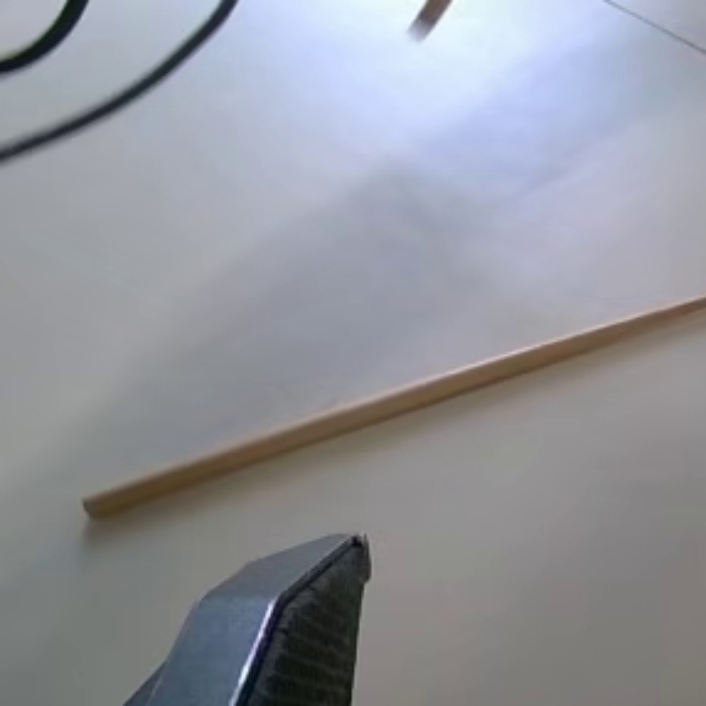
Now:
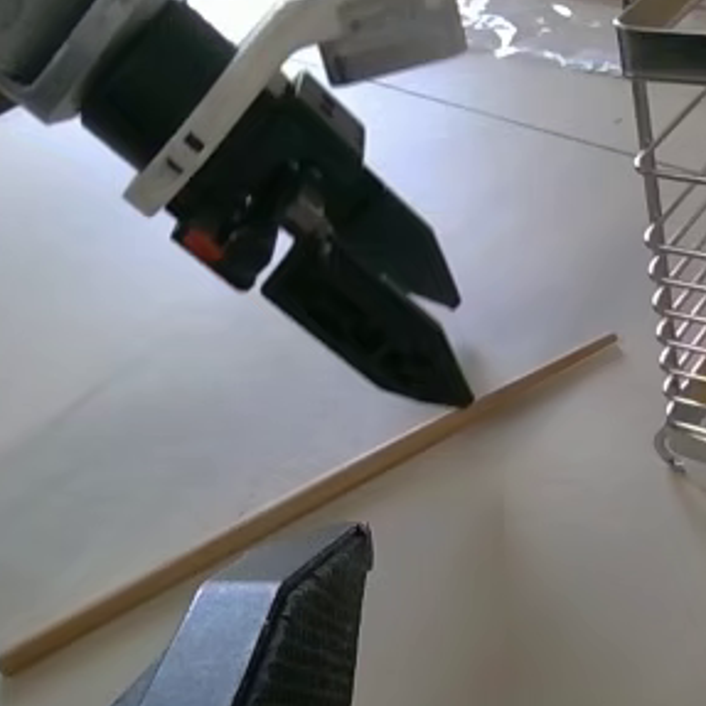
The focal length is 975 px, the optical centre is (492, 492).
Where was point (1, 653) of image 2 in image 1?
[90, 496]
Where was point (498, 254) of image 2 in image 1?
[630, 183]
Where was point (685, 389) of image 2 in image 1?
out of view
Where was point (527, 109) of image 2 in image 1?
[693, 24]
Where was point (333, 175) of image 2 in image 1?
moved
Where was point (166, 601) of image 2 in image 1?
[247, 477]
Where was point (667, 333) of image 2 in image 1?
out of view
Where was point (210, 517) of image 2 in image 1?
[301, 403]
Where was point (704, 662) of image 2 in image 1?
out of view
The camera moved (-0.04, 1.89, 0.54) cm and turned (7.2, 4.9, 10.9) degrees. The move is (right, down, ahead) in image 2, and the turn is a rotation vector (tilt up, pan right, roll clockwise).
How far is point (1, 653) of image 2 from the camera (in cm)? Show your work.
Same point in image 1: (90, 496)
Lens distortion: small
With the camera's turn undone = (90, 496) rotated by (-7.2, -4.9, -10.9) degrees = (3, 710)
Disparity in y = 710 - 653 = 57 px
Pixels from centre = 710 - 492 = 218 px
Depth = (focal length * move down - pixels from centre * move ahead) / disparity = (975 * 1.89 - 218 * 0.54) / 57 = (1842.75 - 117.72) / 57 = 1725.03 / 57 = 30.3 cm
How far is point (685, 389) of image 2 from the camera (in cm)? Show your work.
Same point in image 1: out of view, so can't triangulate
Depth ≈ 30.8 cm
